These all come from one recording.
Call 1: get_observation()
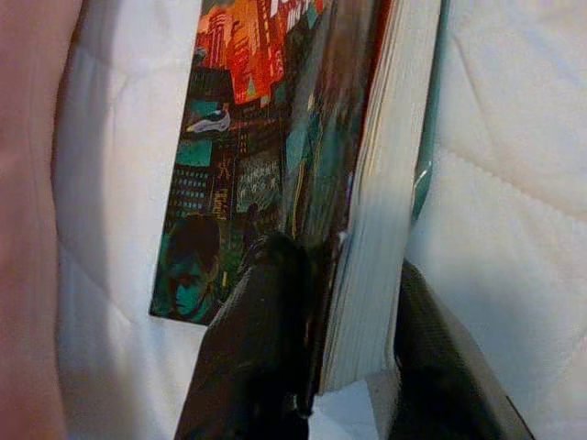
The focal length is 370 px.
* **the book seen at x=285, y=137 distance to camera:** 14.0 cm.
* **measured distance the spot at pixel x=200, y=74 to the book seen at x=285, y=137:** 6.1 cm.
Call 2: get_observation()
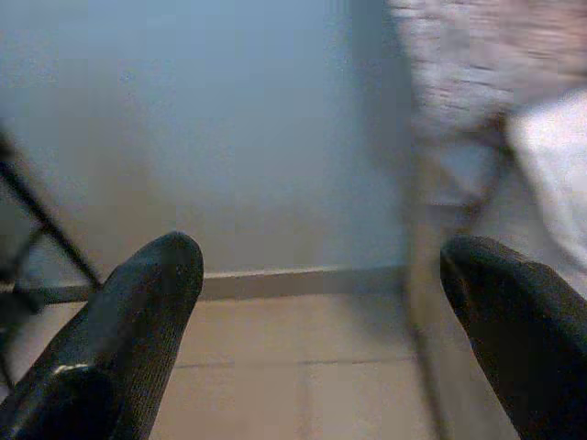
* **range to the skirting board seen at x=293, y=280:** 87.7 cm.
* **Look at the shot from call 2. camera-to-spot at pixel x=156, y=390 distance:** 7.4 cm.
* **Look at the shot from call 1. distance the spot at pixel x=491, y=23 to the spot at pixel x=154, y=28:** 15.1 cm.
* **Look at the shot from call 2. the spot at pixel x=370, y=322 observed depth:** 84.0 cm.
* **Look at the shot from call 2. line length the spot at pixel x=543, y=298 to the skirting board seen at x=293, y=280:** 82.2 cm.
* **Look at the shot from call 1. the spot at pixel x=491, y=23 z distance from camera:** 13.2 cm.
